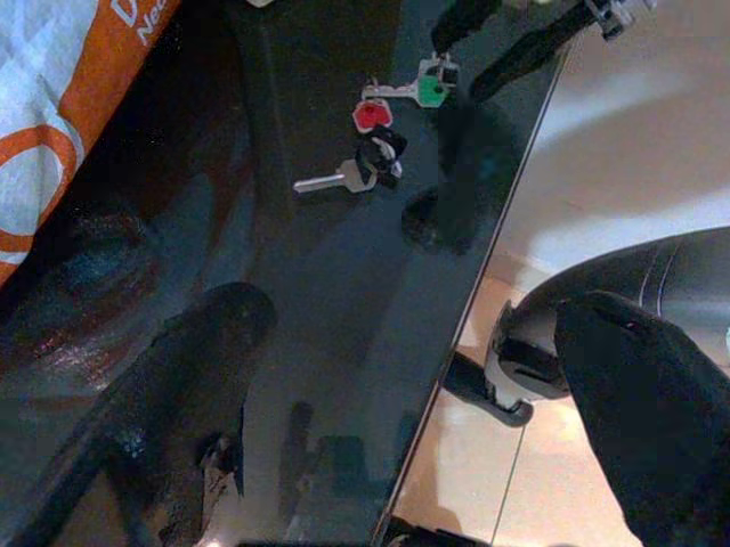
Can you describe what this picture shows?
A few keys, with red and green colouring among them, lie on a dark glossy surface near dark gripper parts, with an orange and white bag at the upper left and a pale floor to the right.
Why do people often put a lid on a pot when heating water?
A lid traps heat, so the water boils sooner.
How far away from the viewer does pixel column 407, row 302 sit?
24.3 cm
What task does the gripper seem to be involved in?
Picking up keys
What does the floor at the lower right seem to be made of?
Pale tiles
Find the distance between pixel column 361, row 311 and the camera.
23.7 cm
What's the depth to the keys at column 382, row 131?
26.5 cm
Which object lies further away from the lens, pixel column 382, row 343 or pixel column 510, row 424?
pixel column 510, row 424
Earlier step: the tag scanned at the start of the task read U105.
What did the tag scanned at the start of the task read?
U105
